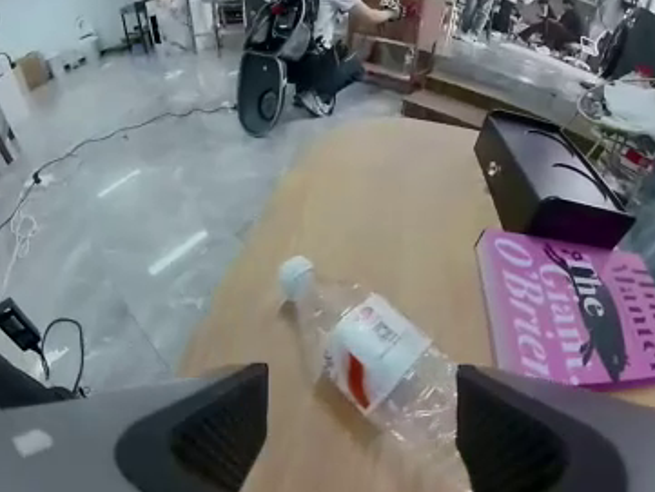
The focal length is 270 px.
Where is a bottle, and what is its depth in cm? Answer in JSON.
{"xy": [385, 365], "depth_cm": 14.5}
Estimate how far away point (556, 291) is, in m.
0.226
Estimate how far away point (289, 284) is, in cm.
20.7
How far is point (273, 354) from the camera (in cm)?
20.4
